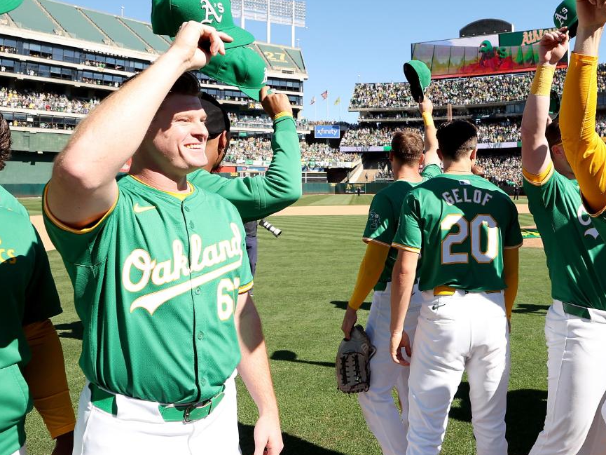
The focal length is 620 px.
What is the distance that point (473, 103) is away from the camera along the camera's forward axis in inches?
2765

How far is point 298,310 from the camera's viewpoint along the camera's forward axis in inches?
382

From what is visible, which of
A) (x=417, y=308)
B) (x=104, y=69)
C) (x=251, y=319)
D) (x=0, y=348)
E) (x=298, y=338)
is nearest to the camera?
(x=0, y=348)

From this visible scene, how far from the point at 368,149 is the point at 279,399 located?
63409 mm

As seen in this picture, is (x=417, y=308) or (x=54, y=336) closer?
(x=54, y=336)

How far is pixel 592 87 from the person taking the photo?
2.23 meters

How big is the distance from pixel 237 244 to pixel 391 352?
180cm

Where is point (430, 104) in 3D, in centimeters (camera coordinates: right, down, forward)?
(90, -86, 421)

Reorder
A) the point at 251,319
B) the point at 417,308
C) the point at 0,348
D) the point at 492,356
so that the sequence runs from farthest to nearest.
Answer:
the point at 417,308 → the point at 492,356 → the point at 251,319 → the point at 0,348

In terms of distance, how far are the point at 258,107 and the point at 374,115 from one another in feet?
47.3

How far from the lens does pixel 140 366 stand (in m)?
2.04

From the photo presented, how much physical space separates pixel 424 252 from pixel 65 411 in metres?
1.94

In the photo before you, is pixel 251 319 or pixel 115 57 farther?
pixel 115 57

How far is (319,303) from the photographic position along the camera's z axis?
1025cm

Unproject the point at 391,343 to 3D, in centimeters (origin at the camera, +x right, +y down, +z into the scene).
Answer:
(53, 68, 361)

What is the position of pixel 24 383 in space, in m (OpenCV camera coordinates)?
(-0.93, 0.53, 2.26)

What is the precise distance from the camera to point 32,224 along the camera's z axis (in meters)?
2.44

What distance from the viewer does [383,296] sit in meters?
4.38

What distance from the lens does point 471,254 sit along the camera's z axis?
135 inches

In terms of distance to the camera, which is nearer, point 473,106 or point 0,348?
point 0,348

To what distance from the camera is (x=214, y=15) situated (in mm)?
2382

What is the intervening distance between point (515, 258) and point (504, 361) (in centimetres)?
69

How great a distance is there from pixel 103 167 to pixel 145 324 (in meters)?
0.61
